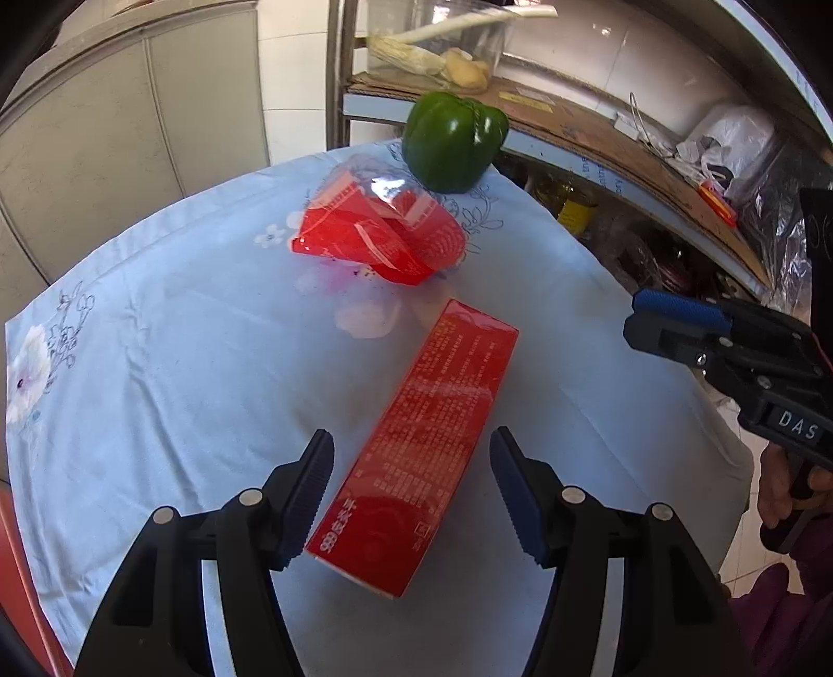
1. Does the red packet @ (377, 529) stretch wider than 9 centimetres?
Nope.
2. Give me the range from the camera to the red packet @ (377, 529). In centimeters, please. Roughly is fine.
11
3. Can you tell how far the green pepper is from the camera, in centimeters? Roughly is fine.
20
